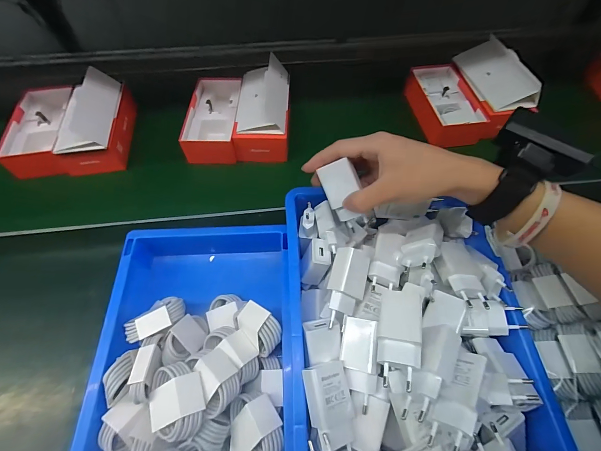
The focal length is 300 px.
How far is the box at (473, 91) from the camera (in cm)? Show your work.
Endpoints: (418, 124), (535, 75)
True span ~ 23.4 cm
Span in pixels = sqrt((535 - 418)**2 + (124 - 75)**2) = 127 px
Distance = focal length * true span / span in pixels = 300 * 23.4 / 127 = 55.3 cm
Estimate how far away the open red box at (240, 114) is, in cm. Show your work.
Endpoints: (180, 131), (288, 131)
True span ~ 19.7 cm
Span in pixels = 288 - 180 = 108 px
Distance = focal length * true span / span in pixels = 300 * 19.7 / 108 = 54.7 cm
